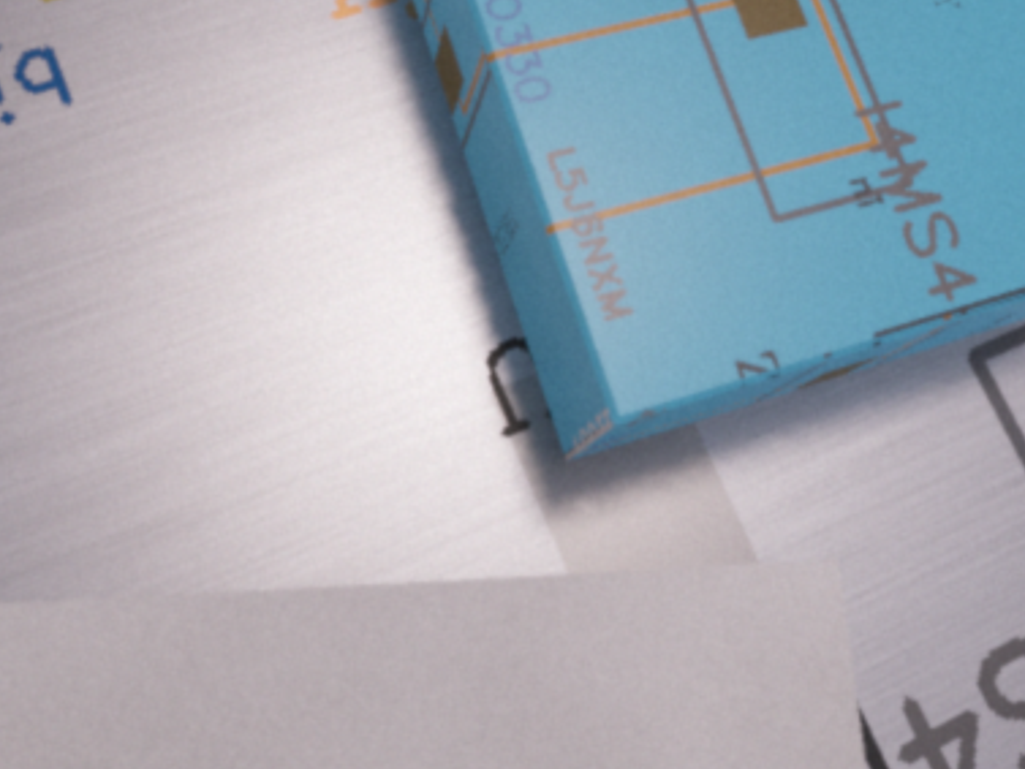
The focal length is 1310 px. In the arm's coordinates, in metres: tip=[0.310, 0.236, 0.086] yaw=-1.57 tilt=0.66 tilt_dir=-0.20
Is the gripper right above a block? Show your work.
Block: at (420, 743)
Going straight down, the gripper lands at: (443, 731)
Offset right in the image ≈ -0.002 m
Offset up in the image ≈ -0.001 m
Image right, in the arm's axes = (cos(yaw), sin(yaw)) = (cos(-1.57), sin(-1.57)) = (0.001, -1.000)
Image up, in the arm's axes = (-sin(yaw), cos(yaw)) = (1.000, 0.001)
Move = offset right × image right + offset up × image up = -0.002 × (0.001, -1.000) + (-0.001) × (1.000, 0.001) = (-0.001, 0.002) m
Goal = tip + move = (0.310, 0.236) + (-0.001, 0.002) = (0.309, 0.238) m
Distance to move = √((-0.001)² + 0.002²) = 0.002 m
Lined up (within 0.02 m)? 0.002 < 0.02, so yes
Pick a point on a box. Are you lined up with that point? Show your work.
Box: at (716, 69)
Going straight down, the gripper lands at: (443, 731)
Offset right in the image ≈ 0.034 m
Offset up in the image ≈ 0.075 m
Image right, in the arm's axes = (cos(yaw), sin(yaw)) = (cos(-1.57), sin(-1.57)) = (0.001, -1.000)
Image up, in the arm's axes = (-sin(yaw), cos(yaw)) = (1.000, 0.001)
Move = offset right × image right + offset up × image up = 0.034 × (0.001, -1.000) + 0.075 × (1.000, 0.001) = (0.075, -0.034) m
Goal = tip + move = (0.310, 0.236) + (0.075, -0.034) = (0.385, 0.202) m
Distance to move = √(0.075² + (-0.034)²) = 0.082 m
Lined up (within 0.02 m)? 0.082 ≥ 0.02, so no
